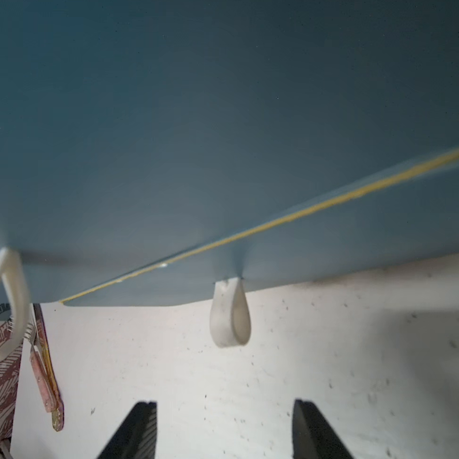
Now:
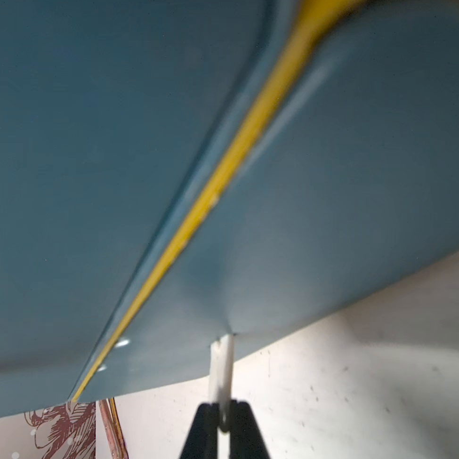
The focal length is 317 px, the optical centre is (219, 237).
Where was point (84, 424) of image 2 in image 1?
[2, 387]
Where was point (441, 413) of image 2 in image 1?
[381, 306]
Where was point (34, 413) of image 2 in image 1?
out of view
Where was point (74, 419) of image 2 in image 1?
out of view
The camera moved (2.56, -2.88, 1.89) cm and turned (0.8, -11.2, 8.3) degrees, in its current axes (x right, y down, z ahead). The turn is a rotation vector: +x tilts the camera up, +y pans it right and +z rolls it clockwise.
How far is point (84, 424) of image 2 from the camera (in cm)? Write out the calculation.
Same point in image 1: (2, 387)
Lens distortion: small, but non-square pixels can throw off triangulation
Depth ≈ 59.3 cm
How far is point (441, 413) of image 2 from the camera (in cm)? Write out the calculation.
Same point in image 1: (381, 306)
Lens distortion: small, but non-square pixels can throw off triangulation
Depth ≈ 8.4 cm
